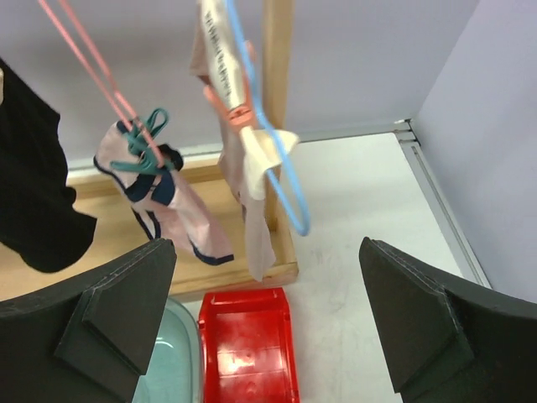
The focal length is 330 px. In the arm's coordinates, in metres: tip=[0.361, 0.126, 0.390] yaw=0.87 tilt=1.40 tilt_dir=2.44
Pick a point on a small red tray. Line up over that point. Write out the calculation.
Small red tray: at (245, 325)
Spot straight below the gripper: (260, 347)
Error right in the picture ≈ -0.024 m
Error up in the picture ≈ 0.031 m
Picture right, in the arm's axes = (cos(yaw), sin(yaw)) = (cos(0.87), sin(0.87)) = (0.645, 0.764)
Picture up, in the arm's axes = (-sin(yaw), cos(yaw)) = (-0.764, 0.645)
Move = error right × picture right + error up × picture up = -0.024 × (0.645, 0.764) + 0.031 × (-0.764, 0.645) = (-0.039, 0.002) m
New position = tip + move = (0.361, 0.126) + (-0.039, 0.002) = (0.322, 0.128) m
Distance to move = √((-0.039)² + 0.002²) = 0.039 m
Lined up before the move (within 0.02 m)? 0.039 ≥ 0.02, so no
